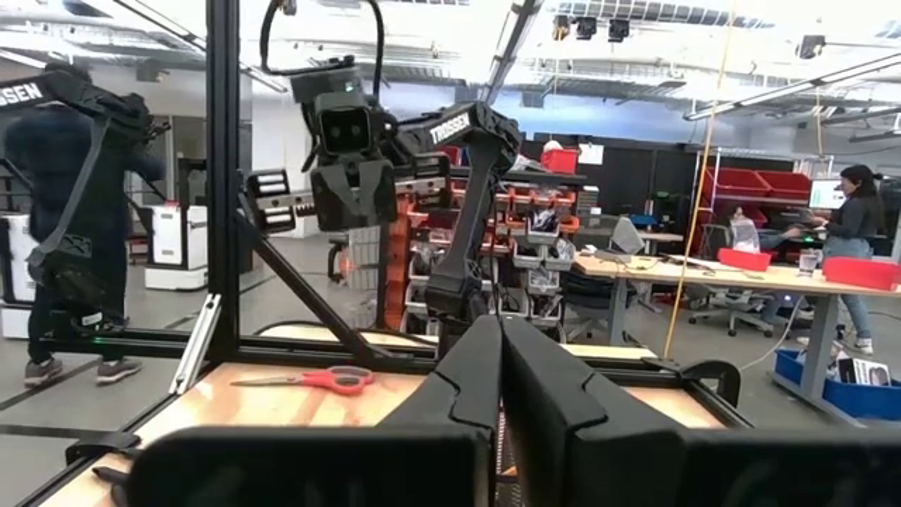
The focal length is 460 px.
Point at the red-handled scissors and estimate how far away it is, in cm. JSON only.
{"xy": [345, 380], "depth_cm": 64.3}
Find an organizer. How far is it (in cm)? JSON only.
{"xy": [867, 402], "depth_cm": 239.0}
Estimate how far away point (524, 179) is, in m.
2.18
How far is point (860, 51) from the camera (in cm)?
400.4
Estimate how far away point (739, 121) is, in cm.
482.2
